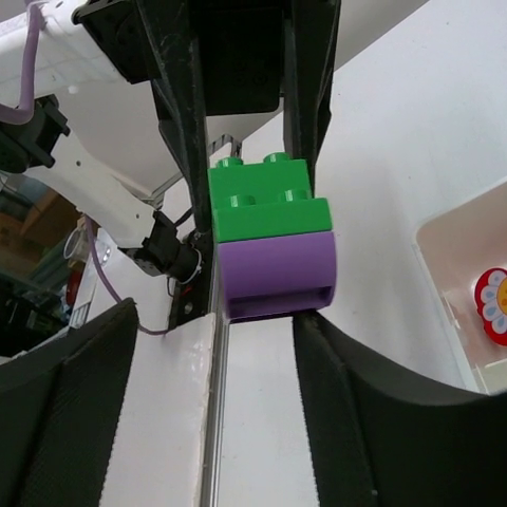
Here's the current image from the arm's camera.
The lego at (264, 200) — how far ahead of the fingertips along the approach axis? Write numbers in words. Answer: nine millimetres
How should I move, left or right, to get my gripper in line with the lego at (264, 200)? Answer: right
